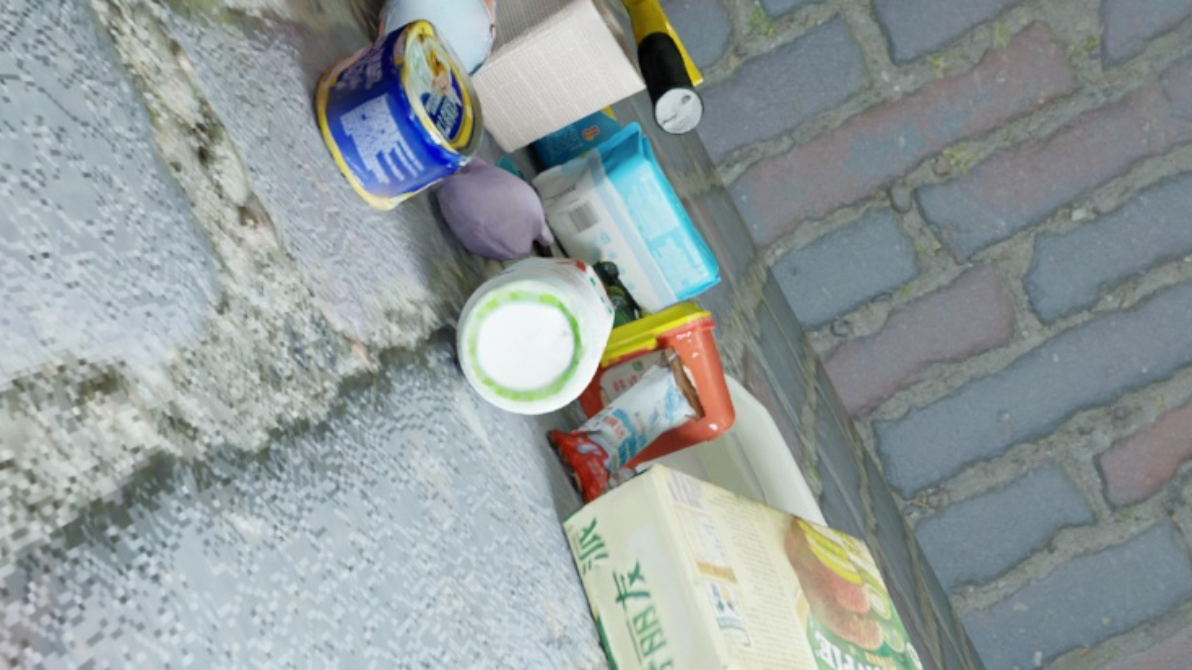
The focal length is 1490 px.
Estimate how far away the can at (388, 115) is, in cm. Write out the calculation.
Opposite edges: (331, 155), (468, 76)
True span: about 7.9 cm
Apparent span = sqrt((468 - 331)^2 + (155 - 76)^2) = 158 px
Distance = focal length * true span / apparent span = 1490 * 7.9 / 158 = 74.5 cm
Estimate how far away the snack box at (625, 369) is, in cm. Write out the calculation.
Opposite edges: (581, 408), (721, 360)
True span: about 8.7 cm
Apparent span = sqrt((721 - 581)^2 + (408 - 360)^2) = 148 px
Distance = focal length * true span / apparent span = 1490 * 8.7 / 148 = 87.6 cm
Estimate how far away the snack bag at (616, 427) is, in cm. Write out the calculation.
Opposite edges: (567, 468), (692, 382)
True span: about 8.2 cm
Apparent span = sqrt((692 - 567)^2 + (468 - 382)^2) = 152 px
Distance = focal length * true span / apparent span = 1490 * 8.2 / 152 = 80.4 cm
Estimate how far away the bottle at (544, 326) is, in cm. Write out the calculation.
Opposite edges: (455, 326), (613, 326)
True span: about 8.3 cm
Apparent span = 613 - 455 = 158 px
Distance = focal length * true span / apparent span = 1490 * 8.3 / 158 = 78.3 cm
